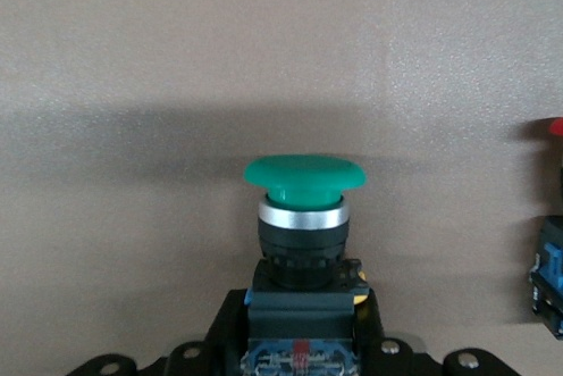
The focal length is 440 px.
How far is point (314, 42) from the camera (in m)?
0.161
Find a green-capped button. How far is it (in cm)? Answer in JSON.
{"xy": [300, 182], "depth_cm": 12.7}
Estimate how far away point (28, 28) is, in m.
0.162
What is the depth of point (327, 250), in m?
0.132
